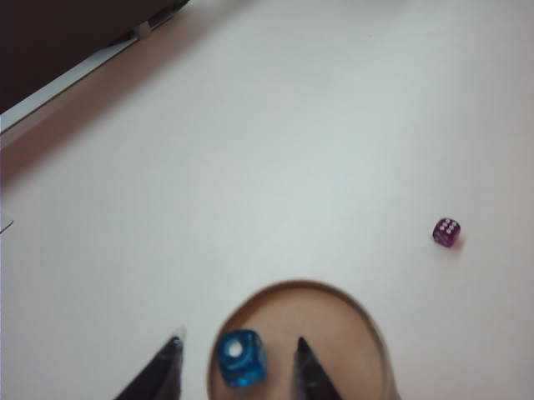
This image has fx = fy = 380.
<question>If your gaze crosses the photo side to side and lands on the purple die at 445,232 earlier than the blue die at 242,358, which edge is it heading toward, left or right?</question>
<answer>left</answer>
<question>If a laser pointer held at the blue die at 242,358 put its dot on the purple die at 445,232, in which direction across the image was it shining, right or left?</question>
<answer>right</answer>
